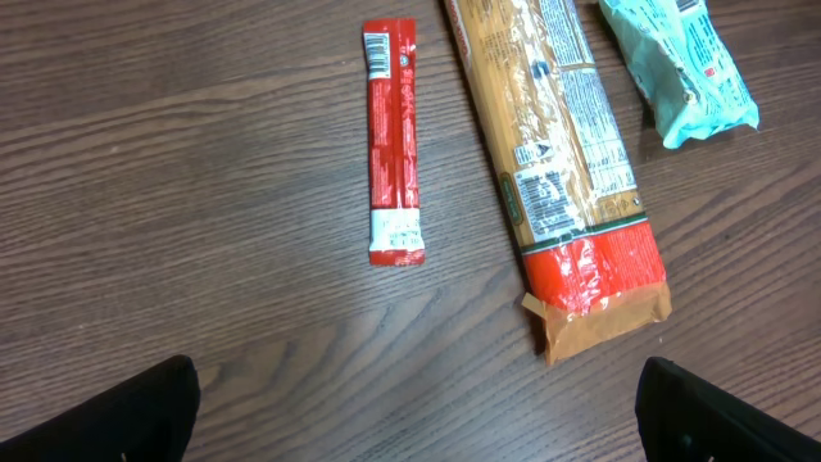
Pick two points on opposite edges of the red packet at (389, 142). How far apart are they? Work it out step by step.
Real size ~ 2.8 cm
Endpoints: (369, 143), (416, 141)
Size in pixels = sqrt((416 - 369)**2 + (143 - 141)**2) = 47 px
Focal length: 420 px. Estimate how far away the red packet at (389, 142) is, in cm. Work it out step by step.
Distance = focal length * real size / size in pixels = 420 * 2.8 / 47 = 25.0 cm
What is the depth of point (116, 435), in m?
0.070
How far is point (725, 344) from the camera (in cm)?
28.4
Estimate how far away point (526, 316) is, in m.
0.265
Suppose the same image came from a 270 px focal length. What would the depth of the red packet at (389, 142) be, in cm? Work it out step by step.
Distance = focal length * real size / size in pixels = 270 * 2.8 / 47 = 16.1 cm
